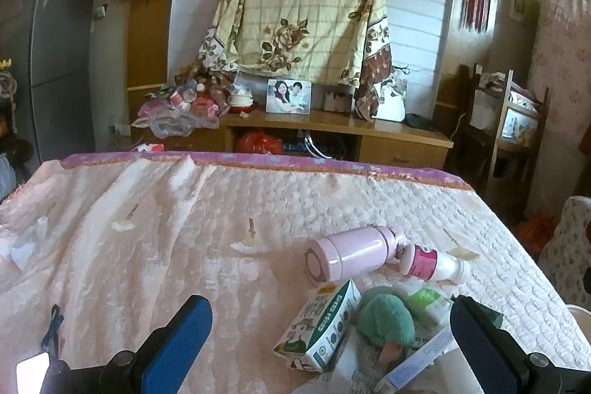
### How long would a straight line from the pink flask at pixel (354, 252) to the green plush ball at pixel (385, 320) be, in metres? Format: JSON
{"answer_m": 0.119}

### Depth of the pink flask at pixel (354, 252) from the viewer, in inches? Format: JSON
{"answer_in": 14.7}

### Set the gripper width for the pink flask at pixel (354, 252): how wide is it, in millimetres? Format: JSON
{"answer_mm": 62}

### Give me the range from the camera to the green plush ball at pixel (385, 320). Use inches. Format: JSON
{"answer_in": 10.8}

